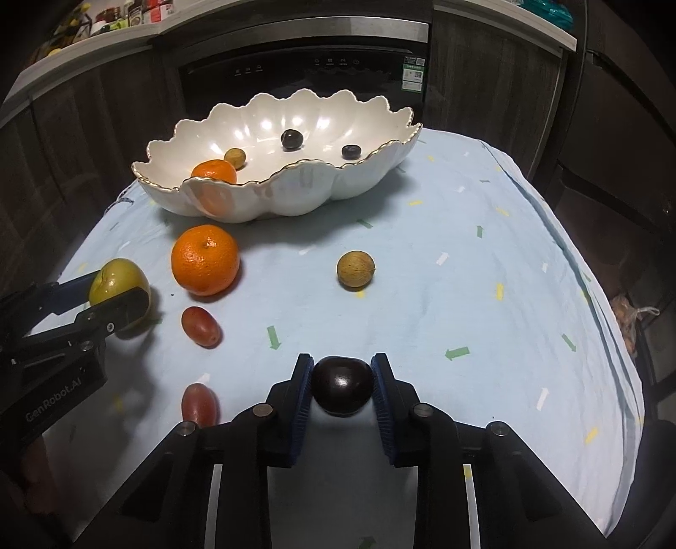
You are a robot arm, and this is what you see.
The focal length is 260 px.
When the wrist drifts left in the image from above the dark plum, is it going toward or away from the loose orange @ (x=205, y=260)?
toward

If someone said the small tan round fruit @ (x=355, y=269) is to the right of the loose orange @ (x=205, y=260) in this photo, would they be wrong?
no

